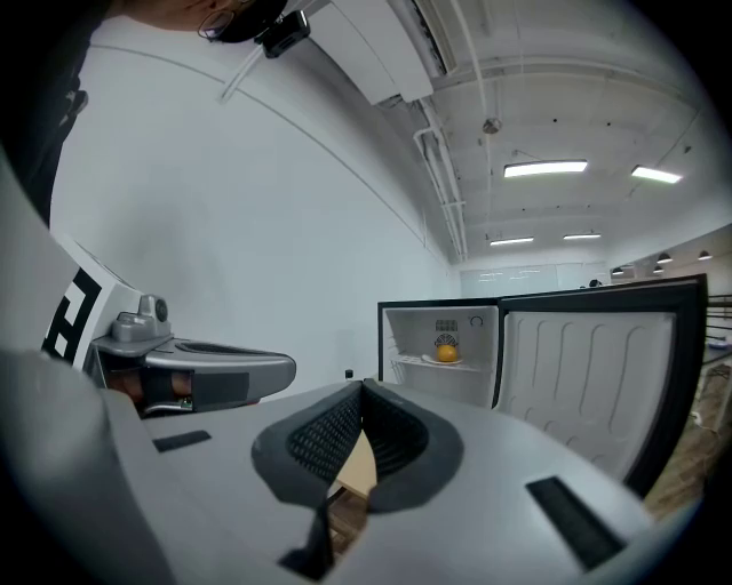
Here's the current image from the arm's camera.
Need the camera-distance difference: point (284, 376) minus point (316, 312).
-61.7 cm
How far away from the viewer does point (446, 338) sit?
64.4 cm
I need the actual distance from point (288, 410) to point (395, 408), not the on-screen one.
5.3 cm
